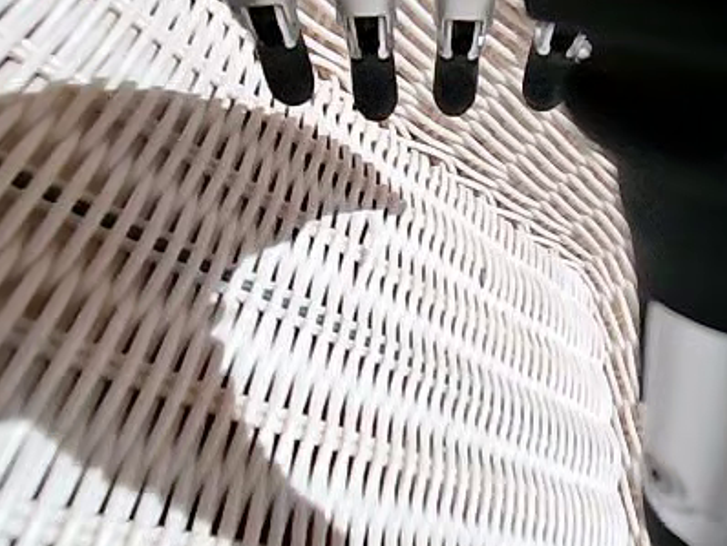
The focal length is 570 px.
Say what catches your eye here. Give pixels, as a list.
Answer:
- weave (391,397)

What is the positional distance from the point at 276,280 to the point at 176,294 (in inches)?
1.03

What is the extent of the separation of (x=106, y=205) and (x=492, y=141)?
13.9 cm

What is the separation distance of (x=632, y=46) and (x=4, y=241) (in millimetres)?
104

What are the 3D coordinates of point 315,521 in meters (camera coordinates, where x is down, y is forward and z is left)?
(0.054, 0.126, 0.010)

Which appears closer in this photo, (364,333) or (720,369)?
(720,369)

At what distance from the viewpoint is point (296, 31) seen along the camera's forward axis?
11.3 centimetres

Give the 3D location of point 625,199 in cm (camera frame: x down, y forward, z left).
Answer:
(-0.8, 6.1, -2.9)

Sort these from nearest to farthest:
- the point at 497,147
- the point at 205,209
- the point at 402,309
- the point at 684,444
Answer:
the point at 684,444 → the point at 205,209 → the point at 402,309 → the point at 497,147

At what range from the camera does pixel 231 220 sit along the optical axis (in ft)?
0.45

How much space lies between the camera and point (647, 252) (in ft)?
0.20

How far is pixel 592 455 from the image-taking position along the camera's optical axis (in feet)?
0.67

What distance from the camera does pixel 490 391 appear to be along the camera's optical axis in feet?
0.59

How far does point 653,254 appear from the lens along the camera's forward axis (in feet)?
0.20

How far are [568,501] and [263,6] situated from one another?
0.17 metres

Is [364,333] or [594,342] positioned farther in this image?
[594,342]

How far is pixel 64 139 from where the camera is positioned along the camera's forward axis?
0.12 metres

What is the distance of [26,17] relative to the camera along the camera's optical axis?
0.12 meters
